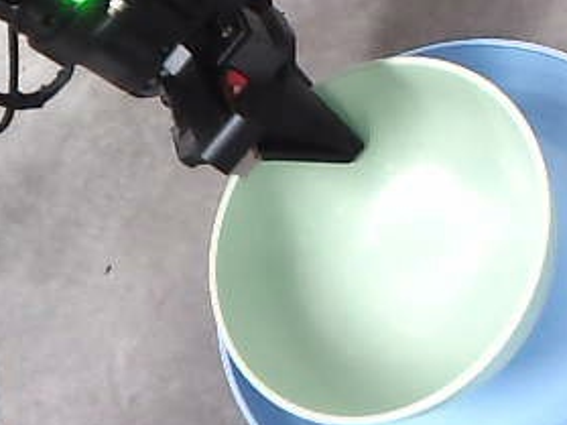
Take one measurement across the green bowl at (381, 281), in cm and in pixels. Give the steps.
Real size ~ 13.7 cm
Edges: (255, 385), (519, 115)
Size in pixels = sqrt((519 - 255)**2 + (385 - 115)**2) = 378 px
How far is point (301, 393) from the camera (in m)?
0.336
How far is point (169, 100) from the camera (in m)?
0.329
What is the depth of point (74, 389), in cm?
44.1
